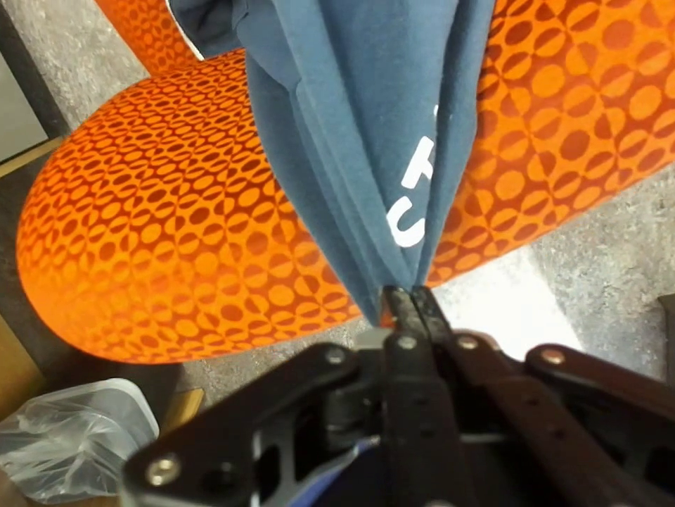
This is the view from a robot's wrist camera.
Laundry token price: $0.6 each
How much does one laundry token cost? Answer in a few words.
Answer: $0.6 each
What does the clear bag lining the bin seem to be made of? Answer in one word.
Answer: Plastic
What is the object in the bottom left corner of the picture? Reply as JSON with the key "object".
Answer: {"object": "trash bin with a clear liner"}
How much farther away does the surface at [178, 327] sit than the surface at [436, 347] (inches)? Leave out the unit.
Answer: 5.7
Is the spot @ [159, 232] nearer the camera than the cloth @ [363, 105], or is it the reverse?
Answer: cloth
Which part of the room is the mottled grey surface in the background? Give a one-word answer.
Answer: Floor
